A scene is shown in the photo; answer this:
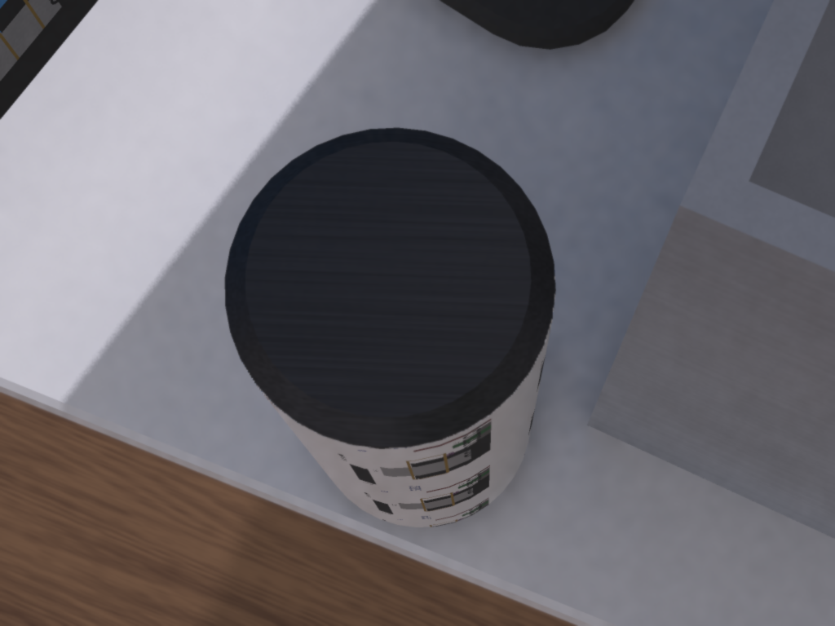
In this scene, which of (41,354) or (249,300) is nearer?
(249,300)

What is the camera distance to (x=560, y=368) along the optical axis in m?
0.352

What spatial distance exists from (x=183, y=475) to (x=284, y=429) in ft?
2.653

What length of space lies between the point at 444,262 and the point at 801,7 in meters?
0.066

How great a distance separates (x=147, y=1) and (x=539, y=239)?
0.198 meters

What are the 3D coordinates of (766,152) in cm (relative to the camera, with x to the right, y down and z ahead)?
(9.0, -4.1, 36.1)

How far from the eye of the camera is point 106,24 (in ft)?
1.251

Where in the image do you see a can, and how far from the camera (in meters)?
[397,318], 0.219 meters

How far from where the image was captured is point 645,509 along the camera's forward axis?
343 millimetres

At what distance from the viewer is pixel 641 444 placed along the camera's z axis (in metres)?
0.340

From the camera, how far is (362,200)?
22.4cm

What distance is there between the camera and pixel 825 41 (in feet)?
1.206

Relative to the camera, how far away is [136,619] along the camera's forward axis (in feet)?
3.648

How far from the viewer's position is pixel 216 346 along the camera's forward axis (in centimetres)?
35.8

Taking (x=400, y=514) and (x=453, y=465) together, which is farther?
(x=400, y=514)

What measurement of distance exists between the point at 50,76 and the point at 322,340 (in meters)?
0.193

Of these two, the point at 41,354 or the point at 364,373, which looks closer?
the point at 364,373

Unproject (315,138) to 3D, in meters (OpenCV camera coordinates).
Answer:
(-0.027, -0.046, 0.371)
